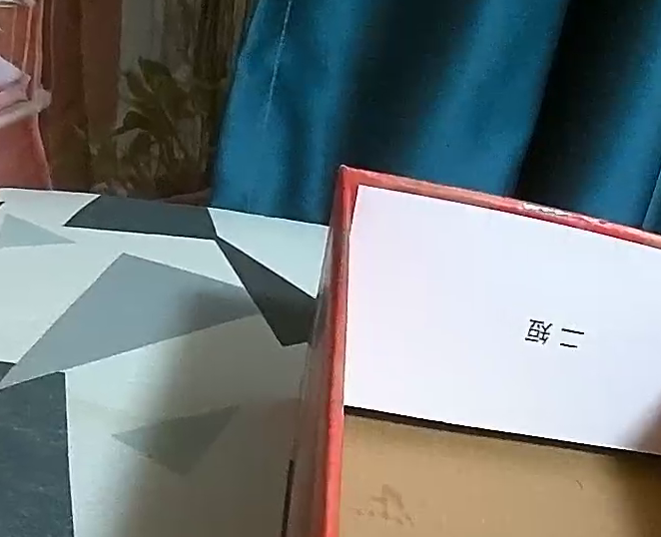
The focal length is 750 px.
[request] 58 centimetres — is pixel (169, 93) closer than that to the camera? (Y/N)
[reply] N
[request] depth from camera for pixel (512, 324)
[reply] 33.5 centimetres
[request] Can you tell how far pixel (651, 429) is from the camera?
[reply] 35.1 centimetres
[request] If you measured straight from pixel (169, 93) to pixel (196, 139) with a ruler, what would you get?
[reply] 7.9 centimetres
